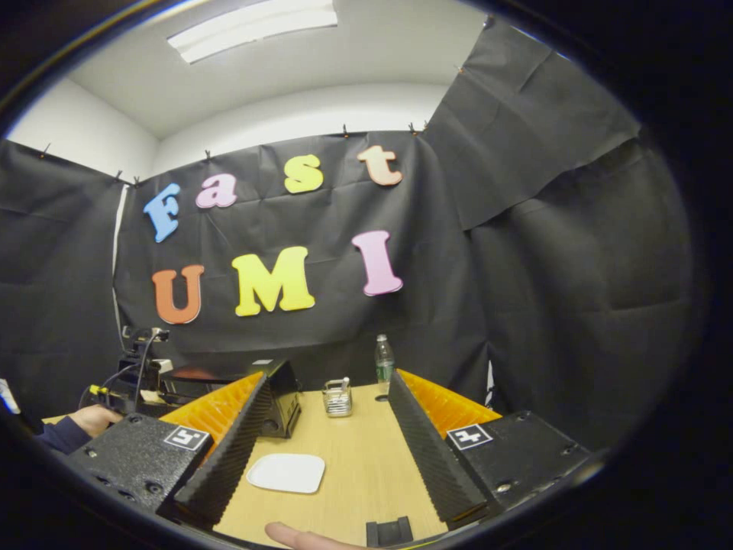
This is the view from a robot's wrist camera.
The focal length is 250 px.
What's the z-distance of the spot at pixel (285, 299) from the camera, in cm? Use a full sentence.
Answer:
The spot at pixel (285, 299) is at a depth of 101.0 centimetres.
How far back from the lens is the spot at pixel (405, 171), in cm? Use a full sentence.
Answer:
From the lens, the spot at pixel (405, 171) is about 117.9 centimetres away.
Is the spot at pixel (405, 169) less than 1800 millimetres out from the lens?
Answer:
Yes.
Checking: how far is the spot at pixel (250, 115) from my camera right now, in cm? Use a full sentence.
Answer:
From the lens, the spot at pixel (250, 115) is about 178.7 centimetres away.
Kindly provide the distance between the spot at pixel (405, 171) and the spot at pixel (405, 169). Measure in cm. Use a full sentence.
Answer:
The spot at pixel (405, 169) lies at a distance from the spot at pixel (405, 171) of about 1.3 centimetres.
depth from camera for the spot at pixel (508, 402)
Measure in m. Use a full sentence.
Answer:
The spot at pixel (508, 402) has a depth from the camera of 0.769 metres.
